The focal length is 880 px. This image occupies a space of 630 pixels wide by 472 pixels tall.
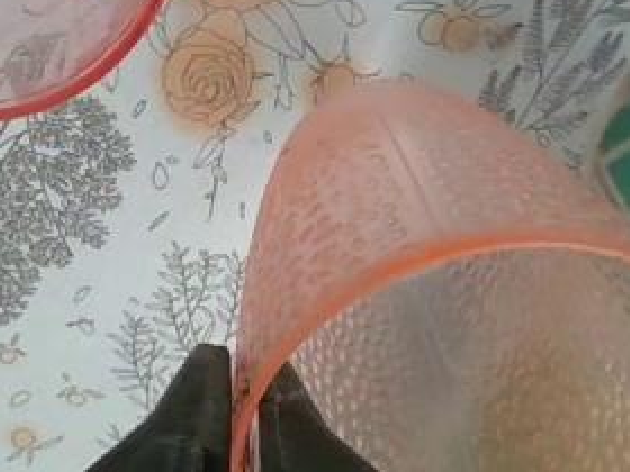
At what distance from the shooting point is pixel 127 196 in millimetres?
268

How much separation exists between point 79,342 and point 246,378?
0.18m

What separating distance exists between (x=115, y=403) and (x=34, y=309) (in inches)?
1.84

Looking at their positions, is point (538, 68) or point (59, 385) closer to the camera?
point (538, 68)

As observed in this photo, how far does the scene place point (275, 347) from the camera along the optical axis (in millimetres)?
121

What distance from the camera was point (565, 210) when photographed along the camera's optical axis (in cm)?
12.9

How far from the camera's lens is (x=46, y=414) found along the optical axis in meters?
0.30

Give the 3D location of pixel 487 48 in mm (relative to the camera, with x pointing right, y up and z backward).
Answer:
(50, 55, -264)

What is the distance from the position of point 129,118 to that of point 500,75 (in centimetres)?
11.1

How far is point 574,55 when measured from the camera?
0.27 metres

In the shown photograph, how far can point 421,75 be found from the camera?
0.27m

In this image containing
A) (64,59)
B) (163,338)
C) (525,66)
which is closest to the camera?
(64,59)

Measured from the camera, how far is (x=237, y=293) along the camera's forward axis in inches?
11.41

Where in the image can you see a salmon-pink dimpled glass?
[493, 327]

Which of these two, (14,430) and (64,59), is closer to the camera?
(64,59)

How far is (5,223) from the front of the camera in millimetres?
266

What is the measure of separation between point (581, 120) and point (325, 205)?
0.532 ft

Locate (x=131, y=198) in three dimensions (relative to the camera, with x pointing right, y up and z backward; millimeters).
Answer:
(-57, 11, -269)
